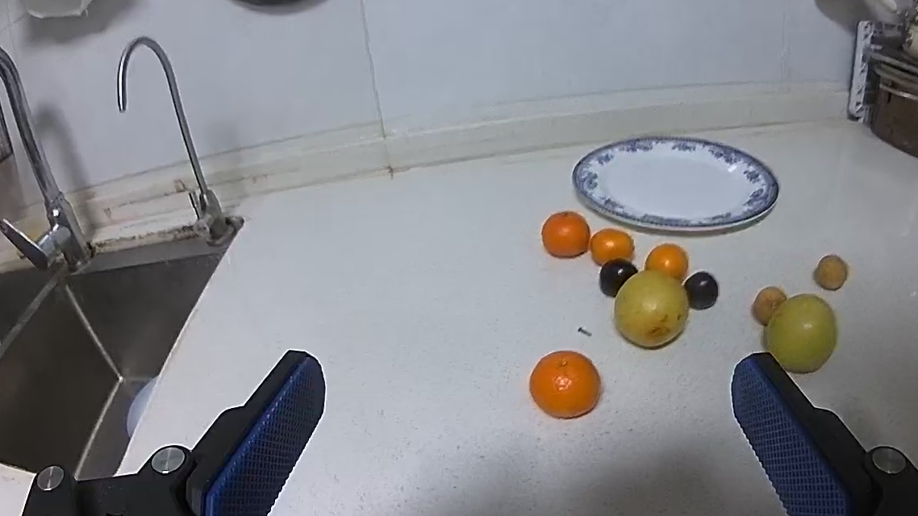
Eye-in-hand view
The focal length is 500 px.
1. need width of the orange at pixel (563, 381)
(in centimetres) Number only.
3.9
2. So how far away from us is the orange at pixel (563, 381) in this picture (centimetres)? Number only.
25.5
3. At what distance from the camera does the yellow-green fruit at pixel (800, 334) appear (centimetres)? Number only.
25.8
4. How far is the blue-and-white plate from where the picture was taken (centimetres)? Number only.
51.6
